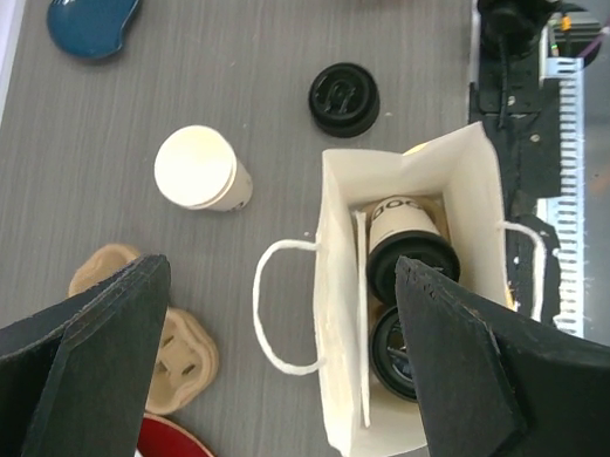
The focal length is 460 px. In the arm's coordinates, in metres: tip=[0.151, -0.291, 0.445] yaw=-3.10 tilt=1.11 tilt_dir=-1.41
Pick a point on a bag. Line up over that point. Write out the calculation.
Bag: at (369, 423)
Going straight down, the gripper lands at: (360, 291)
Error right in the image ~ 0.009 m
Error up in the image ~ -0.104 m
Image right, in the arm's axes = (cos(yaw), sin(yaw)) = (cos(-3.10), sin(-3.10)) = (-0.999, -0.042)
Image up, in the arm's axes = (-sin(yaw), cos(yaw)) = (0.042, -0.999)
Move = error right * image right + error up * image up = 0.009 * (-0.999, -0.042) + (-0.104) * (0.042, -0.999) = (-0.013, 0.104) m
New position = tip + move = (0.151, -0.291) + (-0.013, 0.104) = (0.138, -0.187) m
Length of the move = sqrt((-0.013)**2 + 0.104**2) = 0.105 m
Lined up before the move (within 0.02 m)? 0.105 >= 0.02, so no
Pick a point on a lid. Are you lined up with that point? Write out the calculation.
Lid: at (343, 95)
Going straight down, the gripper lands at: (360, 291)
Error right in the image ~ -0.017 m
Error up in the image ~ 0.238 m
Image right, in the arm's axes = (cos(yaw), sin(yaw)) = (cos(-3.10), sin(-3.10)) = (-0.999, -0.042)
Image up, in the arm's axes = (-sin(yaw), cos(yaw)) = (0.042, -0.999)
Move = error right * image right + error up * image up = -0.017 * (-0.999, -0.042) + 0.238 * (0.042, -0.999) = (0.027, -0.237) m
New position = tip + move = (0.151, -0.291) + (0.027, -0.237) = (0.178, -0.528) m
Length of the move = sqrt(0.027**2 + (-0.237)**2) = 0.239 m
Lined up (within 0.02 m)? 0.239 >= 0.02, so no
